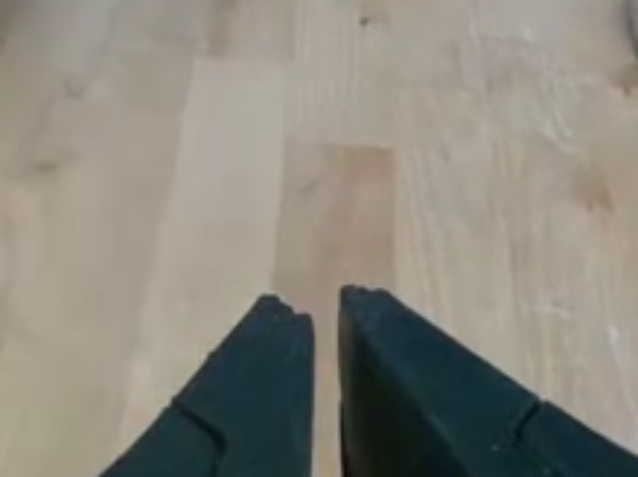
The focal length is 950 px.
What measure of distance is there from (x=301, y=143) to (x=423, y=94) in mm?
71

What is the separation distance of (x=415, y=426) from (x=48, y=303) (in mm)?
289

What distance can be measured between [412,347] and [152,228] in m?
0.296

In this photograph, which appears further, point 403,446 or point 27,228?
point 27,228

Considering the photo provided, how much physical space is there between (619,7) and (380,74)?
15.1cm

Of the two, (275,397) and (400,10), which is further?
(400,10)

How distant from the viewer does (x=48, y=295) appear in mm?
349

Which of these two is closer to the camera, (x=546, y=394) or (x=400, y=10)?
(x=546, y=394)

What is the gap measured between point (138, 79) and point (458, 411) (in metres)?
0.380

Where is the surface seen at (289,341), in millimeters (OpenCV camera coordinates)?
(-3, 10, 90)

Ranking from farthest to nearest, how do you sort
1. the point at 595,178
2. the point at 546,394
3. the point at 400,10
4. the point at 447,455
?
the point at 400,10 > the point at 595,178 > the point at 546,394 > the point at 447,455

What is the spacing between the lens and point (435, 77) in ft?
1.503

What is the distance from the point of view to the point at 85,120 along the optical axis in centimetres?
41.2

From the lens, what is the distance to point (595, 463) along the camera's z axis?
6.8 cm

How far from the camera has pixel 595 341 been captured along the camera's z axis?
366 mm

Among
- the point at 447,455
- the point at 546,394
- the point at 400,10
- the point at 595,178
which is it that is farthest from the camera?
the point at 400,10

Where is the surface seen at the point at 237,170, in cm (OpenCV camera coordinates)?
(-3.6, -3.0, 40.3)

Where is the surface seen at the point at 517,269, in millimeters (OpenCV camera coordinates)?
(77, 11, 384)

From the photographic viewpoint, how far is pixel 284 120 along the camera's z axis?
426mm

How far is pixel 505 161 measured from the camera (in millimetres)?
424

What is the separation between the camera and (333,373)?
337 mm

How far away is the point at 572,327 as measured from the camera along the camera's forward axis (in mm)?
369

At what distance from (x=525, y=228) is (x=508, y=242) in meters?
0.012
